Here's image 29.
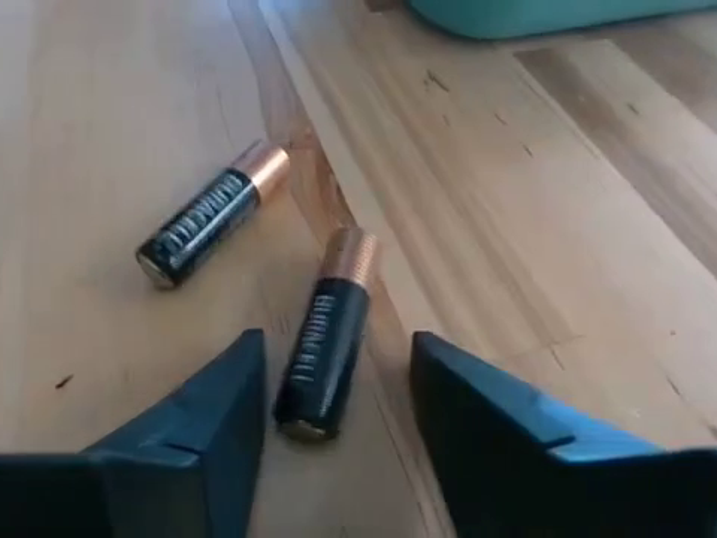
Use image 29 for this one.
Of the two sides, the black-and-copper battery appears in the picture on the left.
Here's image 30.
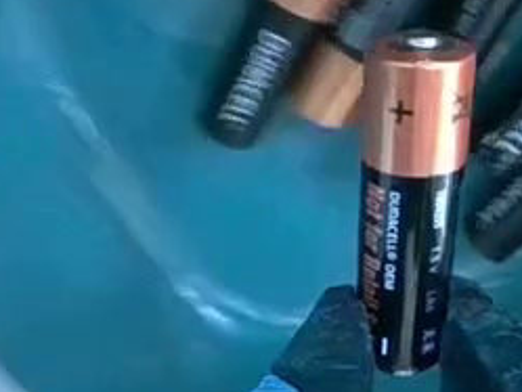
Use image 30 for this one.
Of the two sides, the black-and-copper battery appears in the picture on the right.
